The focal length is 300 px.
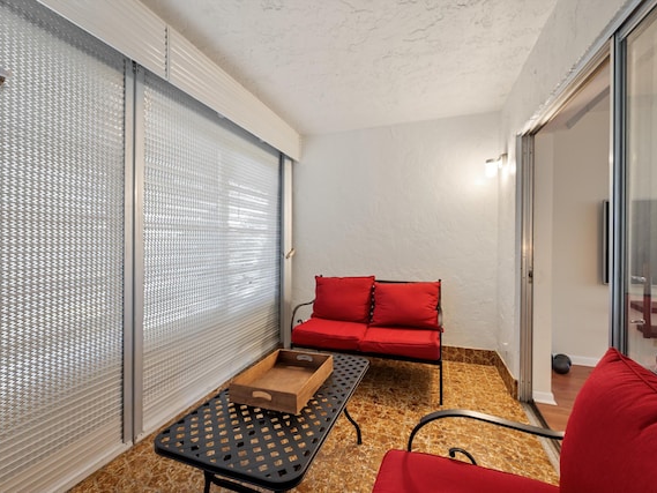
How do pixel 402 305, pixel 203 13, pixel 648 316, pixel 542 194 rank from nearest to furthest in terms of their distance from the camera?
pixel 648 316 → pixel 203 13 → pixel 542 194 → pixel 402 305

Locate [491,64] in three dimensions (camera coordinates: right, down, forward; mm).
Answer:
(1218, -1365, 2234)

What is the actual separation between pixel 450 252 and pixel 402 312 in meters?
0.92

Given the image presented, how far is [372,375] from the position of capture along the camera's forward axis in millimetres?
2778

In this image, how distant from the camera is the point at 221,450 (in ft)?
3.44

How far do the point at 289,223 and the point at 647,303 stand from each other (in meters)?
3.05

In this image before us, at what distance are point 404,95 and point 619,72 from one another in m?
1.69

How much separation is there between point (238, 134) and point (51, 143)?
157 centimetres

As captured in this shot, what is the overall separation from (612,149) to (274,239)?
113 inches

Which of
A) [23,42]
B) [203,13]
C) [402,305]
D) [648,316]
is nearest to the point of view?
[648,316]

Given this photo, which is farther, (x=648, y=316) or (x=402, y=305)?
(x=402, y=305)

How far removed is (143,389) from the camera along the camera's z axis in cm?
187

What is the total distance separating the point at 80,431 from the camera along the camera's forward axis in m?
1.53

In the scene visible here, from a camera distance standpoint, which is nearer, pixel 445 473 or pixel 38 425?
pixel 445 473

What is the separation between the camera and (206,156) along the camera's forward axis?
2406 millimetres

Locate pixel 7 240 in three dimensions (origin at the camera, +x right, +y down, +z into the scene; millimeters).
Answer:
(-1374, -24, 1265)

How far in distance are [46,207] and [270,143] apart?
200cm

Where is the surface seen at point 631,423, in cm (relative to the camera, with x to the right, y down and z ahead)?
(68, 40, 68)

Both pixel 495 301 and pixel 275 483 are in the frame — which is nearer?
pixel 275 483

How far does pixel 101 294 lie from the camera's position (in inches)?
64.1

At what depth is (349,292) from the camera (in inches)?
118

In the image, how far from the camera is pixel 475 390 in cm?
250

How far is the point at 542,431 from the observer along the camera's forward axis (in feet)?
3.65
